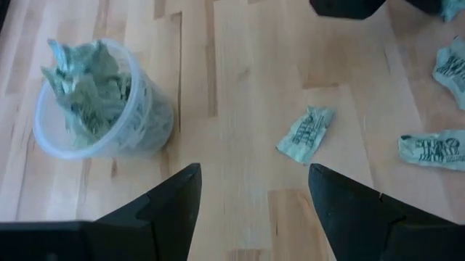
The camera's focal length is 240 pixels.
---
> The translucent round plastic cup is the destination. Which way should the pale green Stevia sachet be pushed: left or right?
left
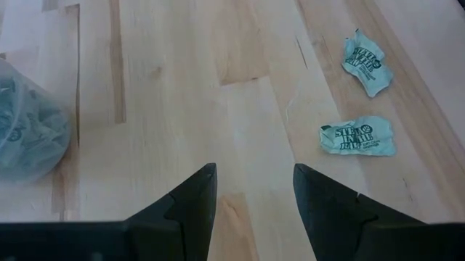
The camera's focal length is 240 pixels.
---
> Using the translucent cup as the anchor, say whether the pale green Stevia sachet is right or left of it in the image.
right
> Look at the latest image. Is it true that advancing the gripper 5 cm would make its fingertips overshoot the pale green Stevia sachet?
no
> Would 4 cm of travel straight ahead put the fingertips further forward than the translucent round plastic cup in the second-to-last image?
no
